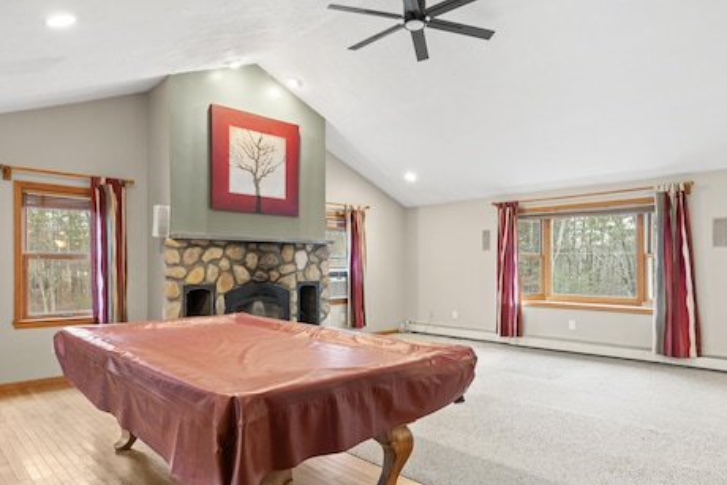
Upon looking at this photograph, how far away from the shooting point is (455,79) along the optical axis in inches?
188

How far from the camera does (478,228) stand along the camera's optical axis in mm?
7158

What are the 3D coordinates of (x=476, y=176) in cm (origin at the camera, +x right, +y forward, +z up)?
(156, 652, 90)

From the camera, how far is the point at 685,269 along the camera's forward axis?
5.07 meters

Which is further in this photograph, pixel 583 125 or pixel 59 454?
pixel 583 125

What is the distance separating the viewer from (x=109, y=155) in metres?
5.08

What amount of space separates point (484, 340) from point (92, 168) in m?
5.42

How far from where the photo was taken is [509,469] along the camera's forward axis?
259 cm

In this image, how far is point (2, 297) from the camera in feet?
14.5

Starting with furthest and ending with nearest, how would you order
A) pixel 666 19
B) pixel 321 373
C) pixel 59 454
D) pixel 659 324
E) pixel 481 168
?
pixel 481 168 → pixel 659 324 → pixel 666 19 → pixel 59 454 → pixel 321 373

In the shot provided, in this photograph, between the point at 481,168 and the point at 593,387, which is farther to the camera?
the point at 481,168

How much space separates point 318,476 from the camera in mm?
2584

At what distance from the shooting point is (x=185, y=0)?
286cm

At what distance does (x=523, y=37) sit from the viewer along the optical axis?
4051mm

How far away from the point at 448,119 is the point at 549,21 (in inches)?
68.3

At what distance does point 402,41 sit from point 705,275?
407 centimetres

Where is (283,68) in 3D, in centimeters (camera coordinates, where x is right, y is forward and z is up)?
(-88, 546, 192)

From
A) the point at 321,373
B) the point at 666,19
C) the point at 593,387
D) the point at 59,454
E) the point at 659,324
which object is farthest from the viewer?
the point at 659,324

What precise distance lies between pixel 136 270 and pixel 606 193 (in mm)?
5541

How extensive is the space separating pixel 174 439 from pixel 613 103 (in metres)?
4.61

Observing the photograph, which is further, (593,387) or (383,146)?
(383,146)

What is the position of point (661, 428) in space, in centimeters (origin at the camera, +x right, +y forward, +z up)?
(213, 323, -133)

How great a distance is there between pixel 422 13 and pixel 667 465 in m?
3.16
